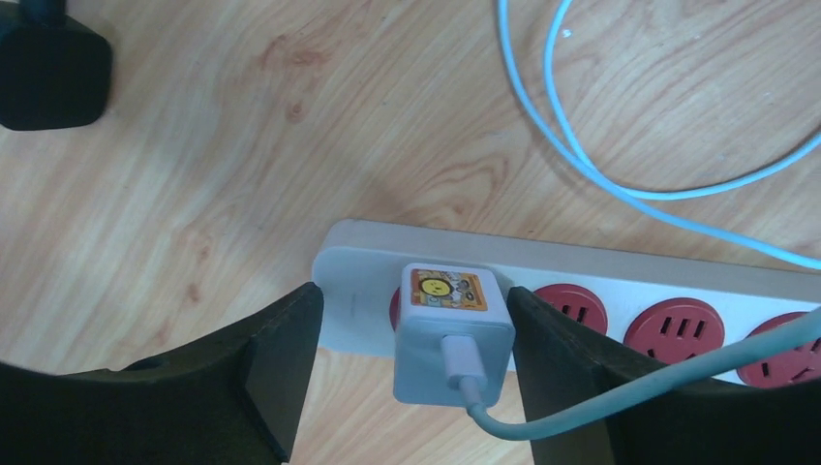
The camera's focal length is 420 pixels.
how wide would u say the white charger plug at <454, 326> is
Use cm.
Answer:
3
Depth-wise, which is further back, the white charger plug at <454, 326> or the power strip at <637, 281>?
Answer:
power strip
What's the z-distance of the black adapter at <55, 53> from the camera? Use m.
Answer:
0.13
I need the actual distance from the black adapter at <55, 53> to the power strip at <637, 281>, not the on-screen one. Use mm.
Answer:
210
